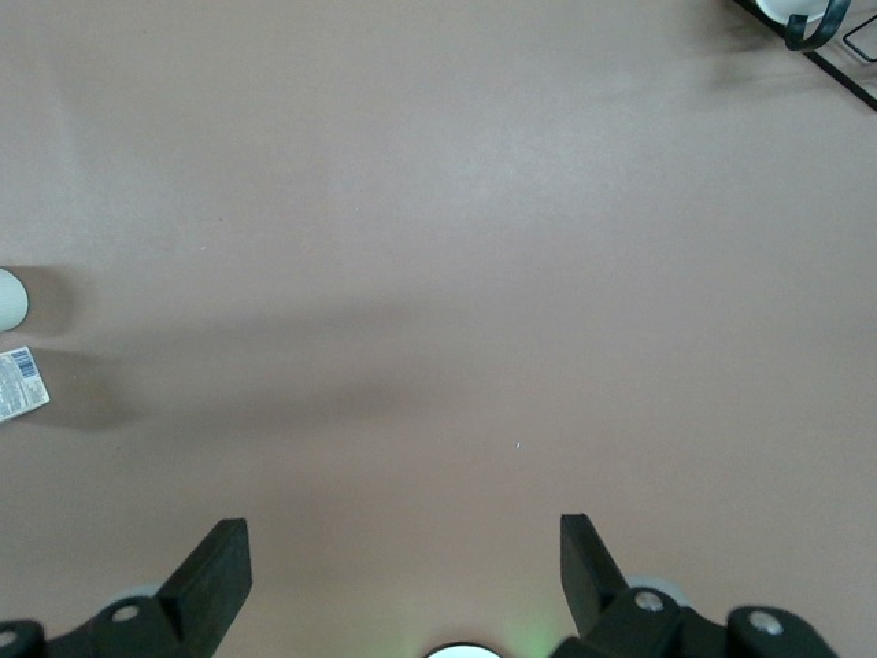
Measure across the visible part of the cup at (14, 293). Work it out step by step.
Real size ≈ 5.8 cm
Edges: (14, 276), (14, 326)
Size in pixels = 326 − 276 = 50 px
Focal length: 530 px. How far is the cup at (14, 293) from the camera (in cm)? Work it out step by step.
Distance = focal length × real size ÷ size in pixels = 530 × 5.8 ÷ 50 = 61.5 cm
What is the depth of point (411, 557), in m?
0.693
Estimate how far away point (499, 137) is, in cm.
58.2
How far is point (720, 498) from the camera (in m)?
0.674
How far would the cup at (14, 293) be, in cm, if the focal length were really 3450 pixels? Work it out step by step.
Distance = focal length × real size ÷ size in pixels = 3450 × 5.8 ÷ 50 = 400.2 cm
